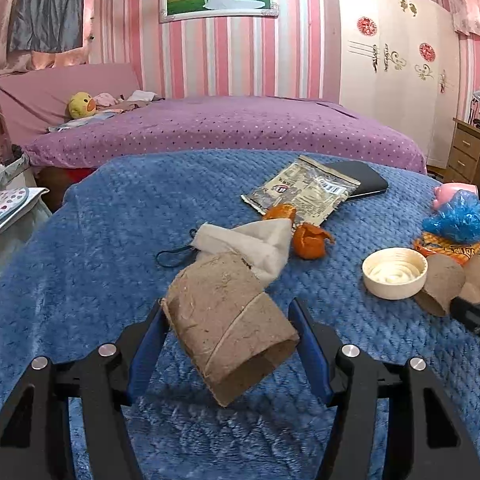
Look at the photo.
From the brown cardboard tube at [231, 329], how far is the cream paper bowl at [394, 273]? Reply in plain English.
My estimate is 0.160 m.
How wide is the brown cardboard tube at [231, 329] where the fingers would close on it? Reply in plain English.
That'd be about 0.042 m.
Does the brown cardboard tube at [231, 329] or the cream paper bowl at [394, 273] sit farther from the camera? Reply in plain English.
The cream paper bowl.
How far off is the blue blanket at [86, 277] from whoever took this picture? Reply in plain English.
About 0.193 m from the camera.
